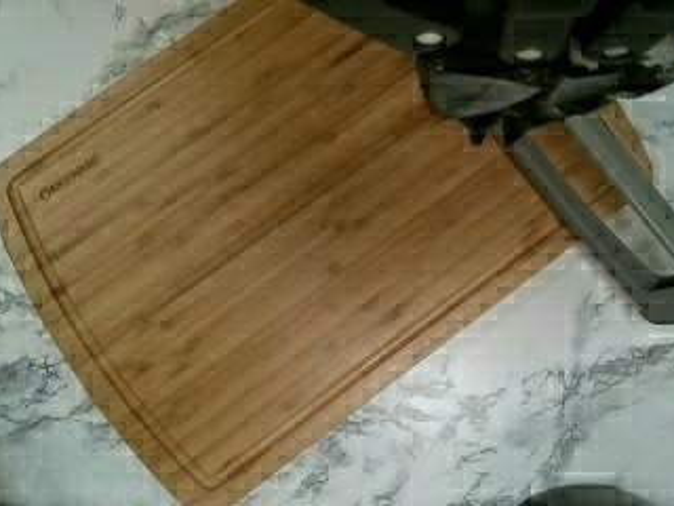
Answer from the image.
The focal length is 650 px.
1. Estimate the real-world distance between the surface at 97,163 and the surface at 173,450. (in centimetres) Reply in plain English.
Estimated: 21 cm.
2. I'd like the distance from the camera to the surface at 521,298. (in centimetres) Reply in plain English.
Its depth is about 46 cm.
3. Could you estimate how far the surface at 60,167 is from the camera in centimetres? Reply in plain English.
It's roughly 48 cm from the lens.
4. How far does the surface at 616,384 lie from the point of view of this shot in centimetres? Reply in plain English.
It's roughly 45 cm from the lens.
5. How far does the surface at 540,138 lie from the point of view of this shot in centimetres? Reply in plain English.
Maybe 46 cm.
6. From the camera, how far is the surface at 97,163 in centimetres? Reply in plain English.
Maybe 48 cm.
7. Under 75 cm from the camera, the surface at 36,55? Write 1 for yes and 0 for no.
1
